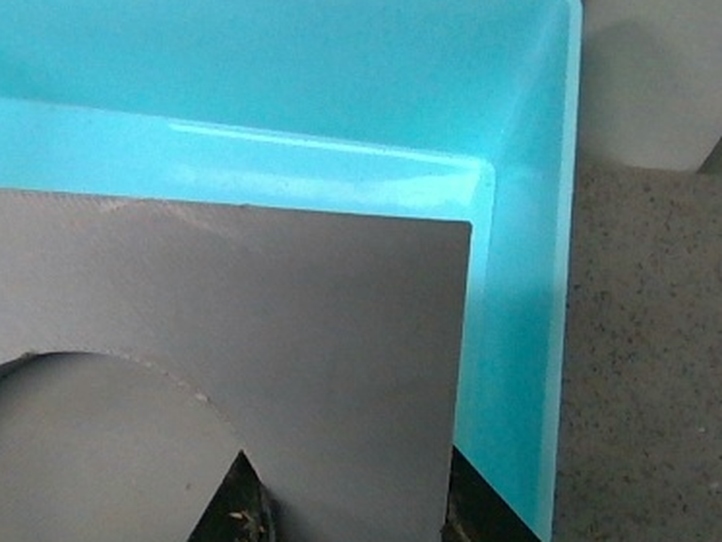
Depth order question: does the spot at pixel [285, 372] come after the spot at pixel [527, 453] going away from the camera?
No.
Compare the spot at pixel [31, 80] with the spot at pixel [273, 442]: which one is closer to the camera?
The nearer one is the spot at pixel [273, 442].
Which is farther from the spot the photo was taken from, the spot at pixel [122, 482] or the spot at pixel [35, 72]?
My answer is the spot at pixel [35, 72].
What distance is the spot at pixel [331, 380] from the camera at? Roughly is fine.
Roughly 9 cm from the viewpoint.
